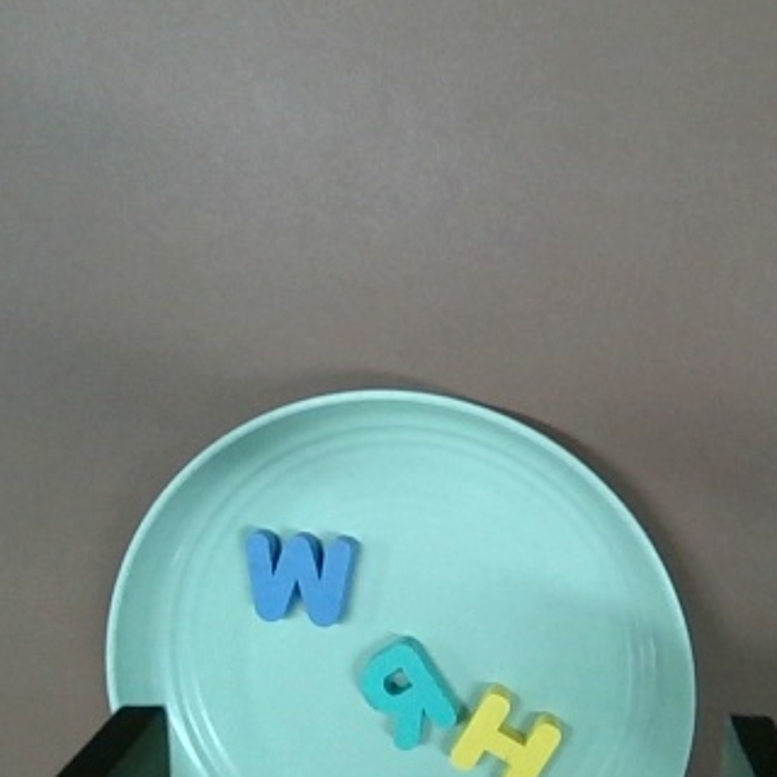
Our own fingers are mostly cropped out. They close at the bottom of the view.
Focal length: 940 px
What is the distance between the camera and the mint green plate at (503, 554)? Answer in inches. 12.7 inches.
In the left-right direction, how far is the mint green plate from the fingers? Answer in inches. Right: 0.3 inches.
